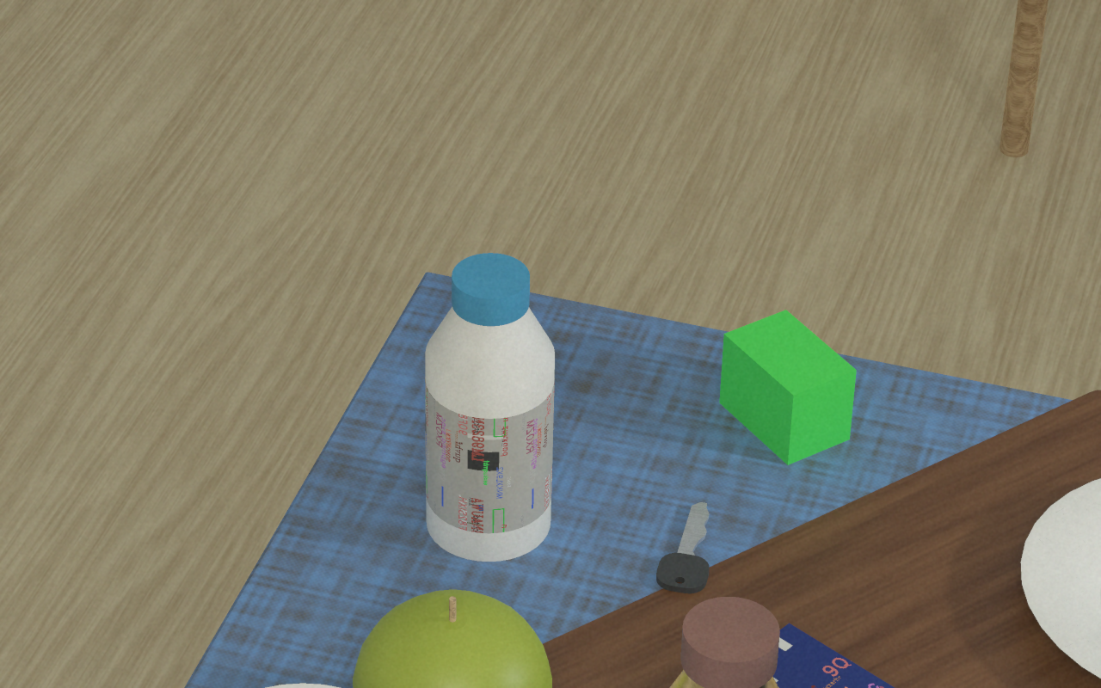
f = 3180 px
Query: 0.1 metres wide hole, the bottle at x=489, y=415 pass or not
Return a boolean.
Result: true
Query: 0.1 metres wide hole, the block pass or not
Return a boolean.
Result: true
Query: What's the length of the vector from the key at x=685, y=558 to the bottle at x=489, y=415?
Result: 0.11 metres
